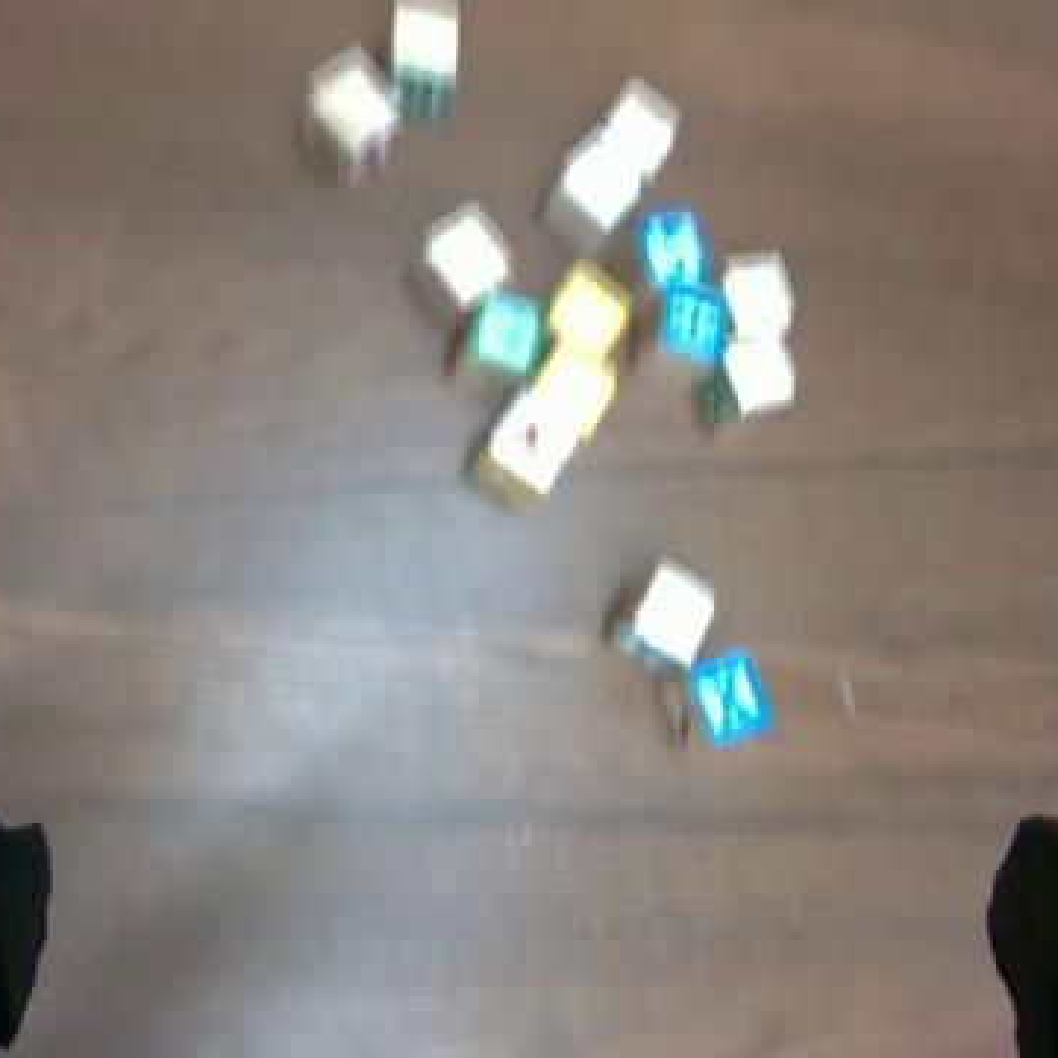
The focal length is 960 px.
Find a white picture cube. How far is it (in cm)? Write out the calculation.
Position in the image: (351, 119)
Edge pixels: (307, 147), (388, 93)
Size in pixels = √((388 − 307)² + (147 − 93)²) = 97 px
True size ≈ 4.3 cm
Distance = focal length × true size ÷ size in pixels = 960 × 4.3 ÷ 97 = 42.6 cm
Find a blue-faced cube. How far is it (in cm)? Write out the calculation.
Position in the image: (730, 692)
Edge pixels: (717, 659), (744, 740)
Size in pixels = √((744 − 717)² + (740 − 659)²) = 85 px
True size ≈ 3.5 cm
Distance = focal length × true size ÷ size in pixels = 960 × 3.5 ÷ 85 = 39.5 cm
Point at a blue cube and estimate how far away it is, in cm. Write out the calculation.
Position in the image: (671, 245)
Edge pixels: (666, 209), (678, 282)
Size in pixels = √((678 − 666)² + (282 − 209)²) = 74 px
True size ≈ 3.5 cm
Distance = focal length × true size ÷ size in pixels = 960 × 3.5 ÷ 74 = 45.4 cm
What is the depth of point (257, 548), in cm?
39.0
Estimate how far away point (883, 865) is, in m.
0.436
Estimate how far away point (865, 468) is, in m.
0.478
